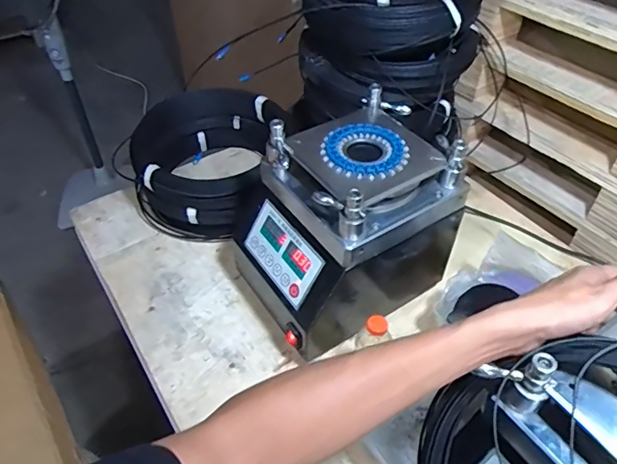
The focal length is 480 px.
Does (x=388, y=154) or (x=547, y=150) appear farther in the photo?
(x=547, y=150)

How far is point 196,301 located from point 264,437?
1.593 feet

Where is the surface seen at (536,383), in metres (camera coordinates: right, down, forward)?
(0.199, 0.132, 0.422)

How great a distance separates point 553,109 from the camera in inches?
42.57

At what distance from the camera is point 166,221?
3.015 feet

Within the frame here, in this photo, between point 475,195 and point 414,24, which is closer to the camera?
point 414,24

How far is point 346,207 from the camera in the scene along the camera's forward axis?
573 millimetres

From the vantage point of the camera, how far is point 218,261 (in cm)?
88.3

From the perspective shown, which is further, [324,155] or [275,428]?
[324,155]

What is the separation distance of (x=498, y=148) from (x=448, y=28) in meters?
0.396

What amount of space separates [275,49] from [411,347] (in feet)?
3.900

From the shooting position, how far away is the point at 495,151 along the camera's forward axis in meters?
1.138

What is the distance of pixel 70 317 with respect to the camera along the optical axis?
64.13 inches

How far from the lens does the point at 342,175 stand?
0.627m

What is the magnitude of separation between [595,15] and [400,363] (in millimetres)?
818

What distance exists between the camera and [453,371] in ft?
1.337

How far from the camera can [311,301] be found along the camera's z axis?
0.650 meters

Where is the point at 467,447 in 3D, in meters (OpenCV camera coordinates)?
(0.162, 0.219, 0.491)

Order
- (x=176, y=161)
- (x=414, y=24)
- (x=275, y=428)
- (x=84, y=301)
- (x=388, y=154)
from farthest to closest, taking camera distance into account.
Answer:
(x=84, y=301) > (x=176, y=161) > (x=414, y=24) > (x=388, y=154) > (x=275, y=428)

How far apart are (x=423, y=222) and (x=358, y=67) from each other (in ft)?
1.299

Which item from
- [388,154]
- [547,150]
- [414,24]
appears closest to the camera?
[388,154]

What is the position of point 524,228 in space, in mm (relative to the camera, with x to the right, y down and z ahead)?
(423, -7, 946)

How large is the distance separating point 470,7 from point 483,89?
0.860 feet
